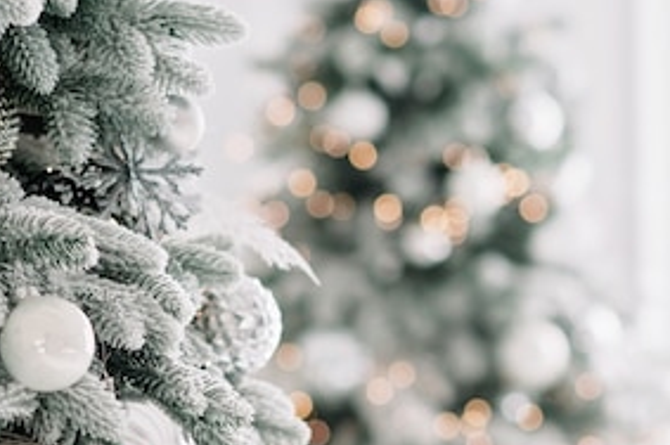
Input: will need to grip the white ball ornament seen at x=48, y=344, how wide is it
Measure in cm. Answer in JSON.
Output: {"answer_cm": 6.1}
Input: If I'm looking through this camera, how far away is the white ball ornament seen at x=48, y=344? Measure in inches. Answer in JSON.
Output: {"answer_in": 77.2}
